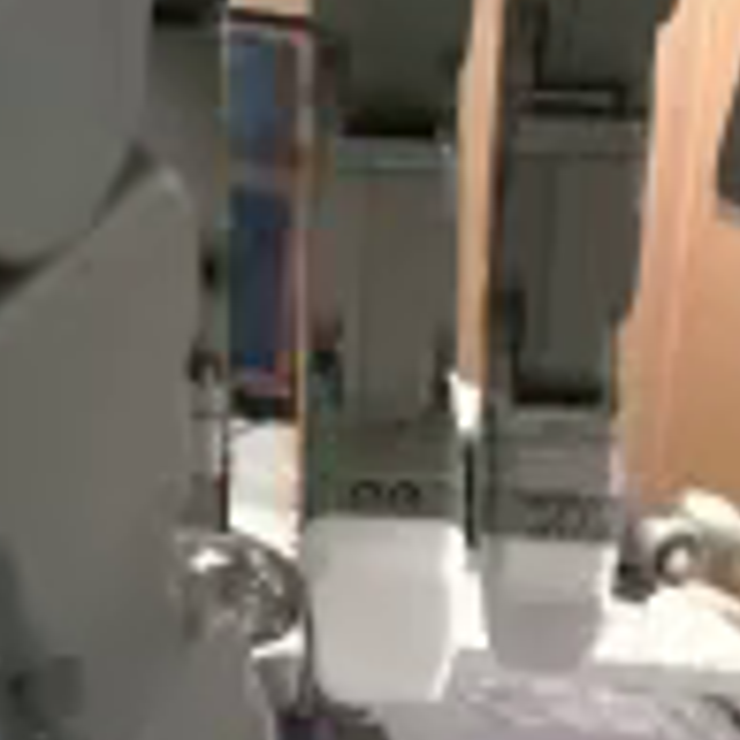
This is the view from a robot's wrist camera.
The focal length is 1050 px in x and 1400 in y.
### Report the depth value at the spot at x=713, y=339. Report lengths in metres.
approximately 2.9 m

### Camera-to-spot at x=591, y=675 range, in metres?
approximately 0.8 m

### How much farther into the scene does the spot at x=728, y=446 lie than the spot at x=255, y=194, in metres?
approximately 1.8 m

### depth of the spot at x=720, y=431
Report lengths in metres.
approximately 2.9 m

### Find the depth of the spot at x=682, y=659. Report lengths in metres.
approximately 0.8 m

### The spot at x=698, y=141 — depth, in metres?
approximately 2.9 m

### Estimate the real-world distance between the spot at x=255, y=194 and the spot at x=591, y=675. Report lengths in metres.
approximately 0.5 m

